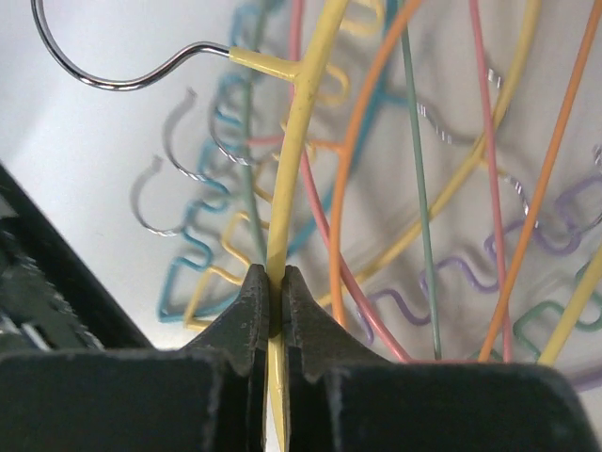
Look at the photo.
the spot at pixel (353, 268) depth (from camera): 29.3 centimetres
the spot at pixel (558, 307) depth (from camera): 26.6 centimetres
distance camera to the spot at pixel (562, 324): 26.6 centimetres
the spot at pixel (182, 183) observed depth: 31.4 centimetres
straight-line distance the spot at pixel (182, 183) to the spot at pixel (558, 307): 27.6 centimetres
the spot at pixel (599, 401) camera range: 26.8 centimetres
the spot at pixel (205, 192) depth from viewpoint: 30.9 centimetres
